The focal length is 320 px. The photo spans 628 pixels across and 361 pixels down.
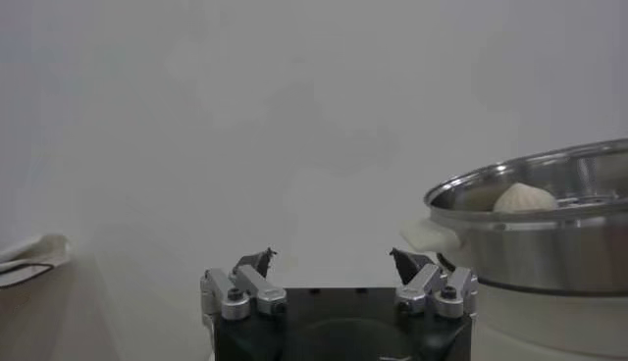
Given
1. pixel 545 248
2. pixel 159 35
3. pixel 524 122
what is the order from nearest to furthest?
pixel 545 248
pixel 159 35
pixel 524 122

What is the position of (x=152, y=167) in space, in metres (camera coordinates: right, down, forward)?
(-0.321, -0.029, 0.632)

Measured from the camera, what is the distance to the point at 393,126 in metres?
0.65

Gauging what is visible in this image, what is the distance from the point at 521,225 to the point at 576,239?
0.04 metres

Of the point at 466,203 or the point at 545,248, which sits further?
the point at 466,203

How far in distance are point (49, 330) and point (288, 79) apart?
2.328 feet

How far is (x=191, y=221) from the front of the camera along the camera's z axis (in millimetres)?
650

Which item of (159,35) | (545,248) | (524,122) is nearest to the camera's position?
(545,248)

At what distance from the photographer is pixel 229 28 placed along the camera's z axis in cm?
61.4

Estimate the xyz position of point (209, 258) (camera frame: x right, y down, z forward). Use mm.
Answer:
(-218, 157, 662)

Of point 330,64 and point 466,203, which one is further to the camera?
point 330,64

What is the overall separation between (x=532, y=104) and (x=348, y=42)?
40.2 cm

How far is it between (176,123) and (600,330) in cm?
66.4

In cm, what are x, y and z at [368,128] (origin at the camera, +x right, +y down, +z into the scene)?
(10.6, -10.9, 65.2)

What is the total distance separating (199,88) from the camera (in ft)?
2.04

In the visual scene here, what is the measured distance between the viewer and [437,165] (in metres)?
0.67

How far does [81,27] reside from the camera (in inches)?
23.37

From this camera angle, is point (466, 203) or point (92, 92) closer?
point (466, 203)

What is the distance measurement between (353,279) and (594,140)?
23.13 inches

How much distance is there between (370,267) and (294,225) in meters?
0.18

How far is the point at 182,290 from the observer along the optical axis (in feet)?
2.19

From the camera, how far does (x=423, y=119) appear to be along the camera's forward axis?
2.153 ft

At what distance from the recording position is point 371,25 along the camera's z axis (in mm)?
633
